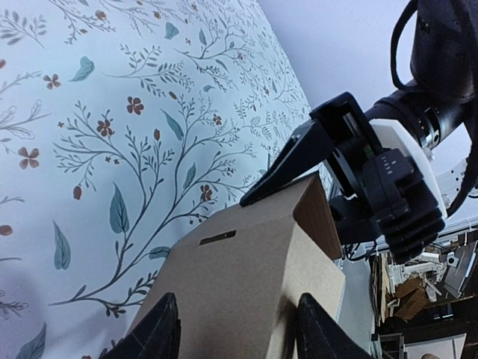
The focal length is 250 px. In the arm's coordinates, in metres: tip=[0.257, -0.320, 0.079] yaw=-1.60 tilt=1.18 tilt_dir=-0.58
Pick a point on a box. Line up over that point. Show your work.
Box: at (237, 274)
Going straight down, the gripper lands at: (237, 307)
Offset right in the picture ~ 0.010 m
Offset up in the picture ~ 0.015 m
Picture right, in the arm's axes = (cos(yaw), sin(yaw)) = (cos(-1.60), sin(-1.60)) = (-0.029, -1.000)
Picture up, in the arm's axes = (-sin(yaw), cos(yaw)) = (1.000, -0.029)
Move = offset right * picture right + offset up * picture up = 0.010 * (-0.029, -1.000) + 0.015 * (1.000, -0.029) = (0.015, -0.010) m
Target = tip + move = (0.257, -0.320) + (0.015, -0.010) = (0.272, -0.330) m
Distance to move = sqrt(0.015**2 + (-0.010)**2) = 0.018 m
Lined up before the move (within 0.02 m)? 0.018 < 0.02, so yes
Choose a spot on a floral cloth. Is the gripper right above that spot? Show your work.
Floral cloth: at (146, 110)
Going straight down, the gripper lands at: (237, 307)
Offset right in the picture ~ -0.013 m
Offset up in the picture ~ 0.139 m
Picture right, in the arm's axes = (cos(yaw), sin(yaw)) = (cos(-1.60), sin(-1.60)) = (-0.029, -1.000)
Picture up, in the arm's axes = (-sin(yaw), cos(yaw)) = (1.000, -0.029)
Move = offset right * picture right + offset up * picture up = -0.013 * (-0.029, -1.000) + 0.139 * (1.000, -0.029) = (0.139, 0.009) m
Target = tip + move = (0.257, -0.320) + (0.139, 0.009) = (0.396, -0.311) m
Distance to move = sqrt(0.139**2 + 0.009**2) = 0.139 m
Lined up (within 0.02 m)? 0.139 >= 0.02, so no
